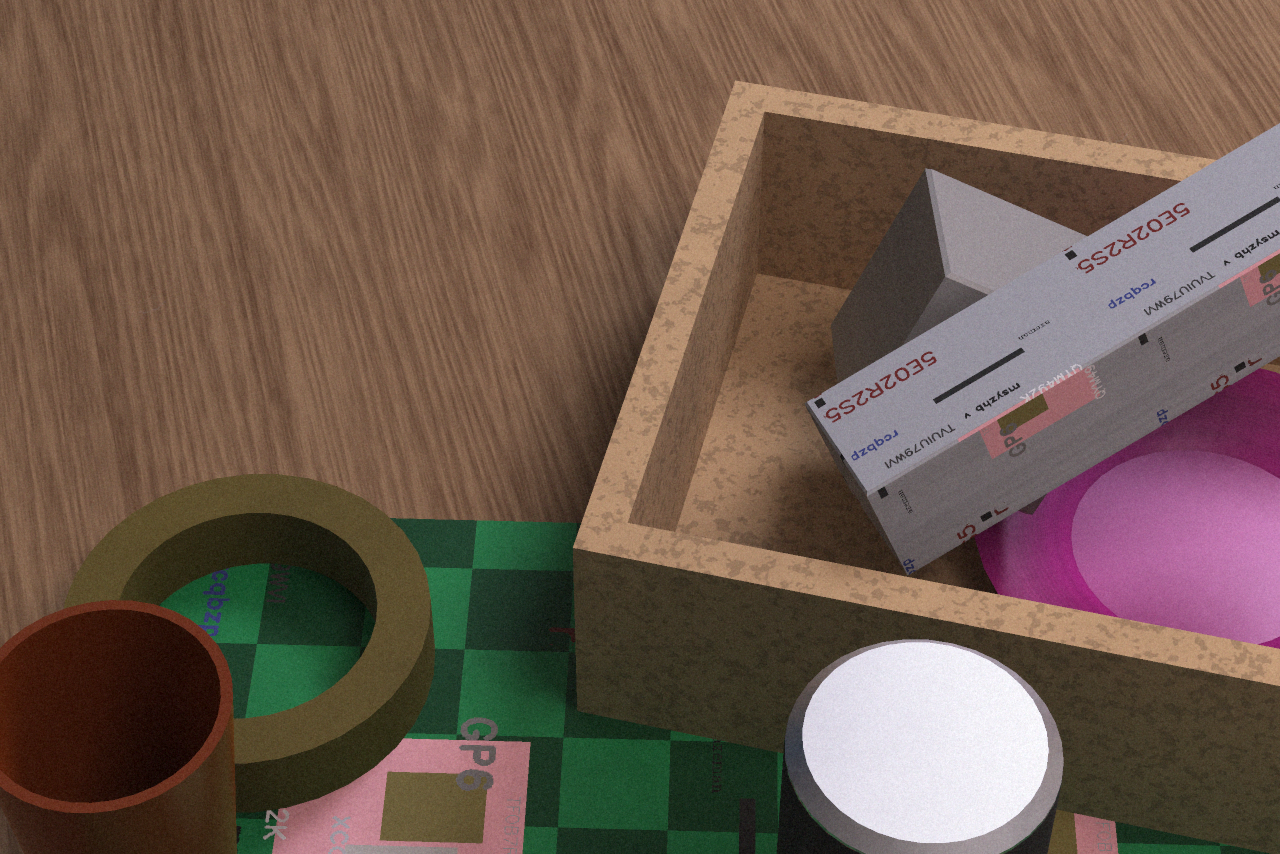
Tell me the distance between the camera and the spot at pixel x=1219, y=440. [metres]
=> 0.860 meters
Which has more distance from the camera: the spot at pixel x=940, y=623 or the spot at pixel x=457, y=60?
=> the spot at pixel x=457, y=60
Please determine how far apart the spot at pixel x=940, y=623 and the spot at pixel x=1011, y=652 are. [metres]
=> 0.021 meters
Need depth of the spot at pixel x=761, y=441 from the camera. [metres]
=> 0.868 meters
